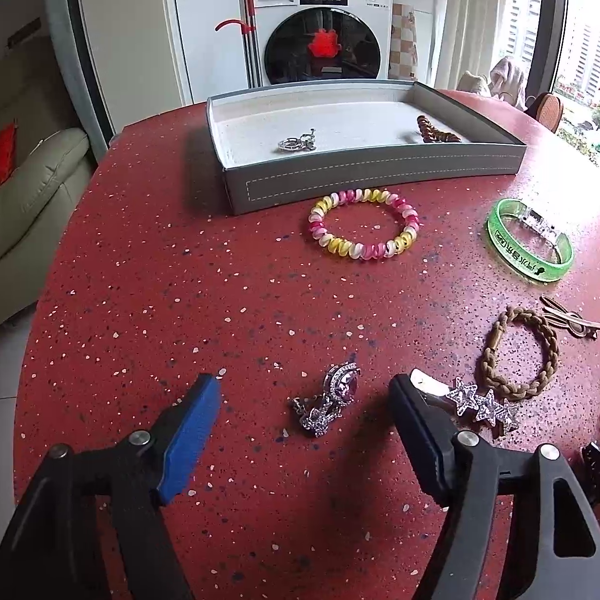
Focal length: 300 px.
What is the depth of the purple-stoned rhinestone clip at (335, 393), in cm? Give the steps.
True size ≈ 2.9 cm
Opposite edges: (298, 422), (357, 377)
Apparent size = √((357 − 298)² + (422 − 377)²) = 74 px
Distance from the camera = focal length × true size ÷ apparent size = 300 × 2.9 ÷ 74 = 11.8 cm
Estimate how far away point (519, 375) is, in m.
0.123
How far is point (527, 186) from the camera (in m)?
0.228
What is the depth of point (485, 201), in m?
0.207
